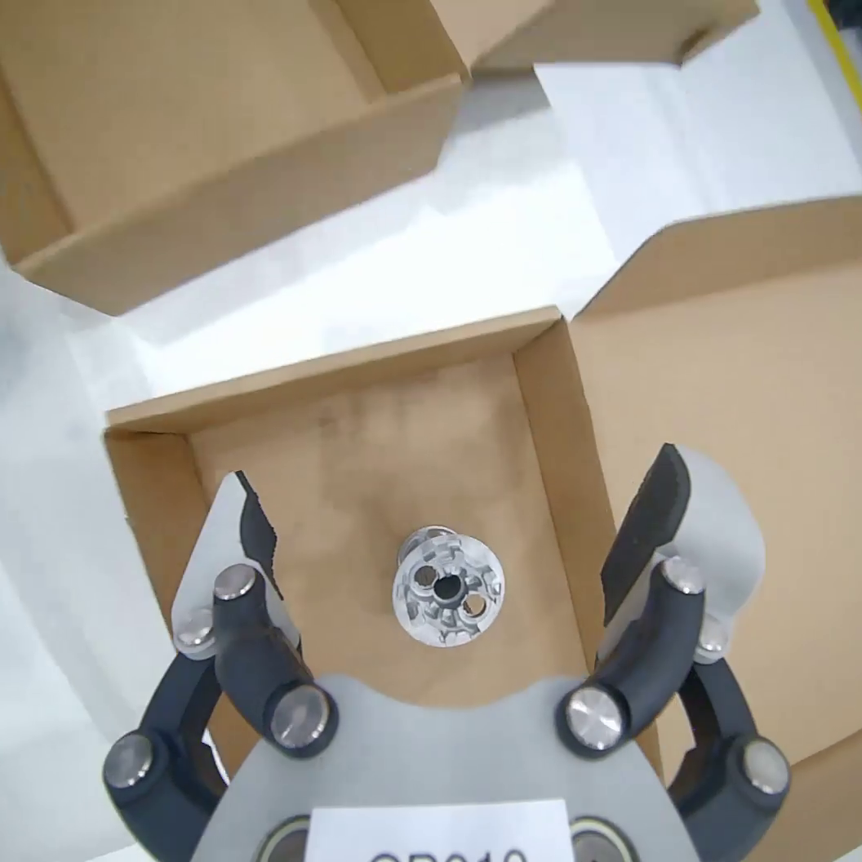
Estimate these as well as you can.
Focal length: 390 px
Between the grey metal hub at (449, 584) and the small silver screw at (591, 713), the tinier object in reality is the small silver screw.
Which way the small silver screw moves to reach the grey metal hub, left or right in the image: left.
Judged by distance to the camera, the grey metal hub versus the small silver screw is farther.
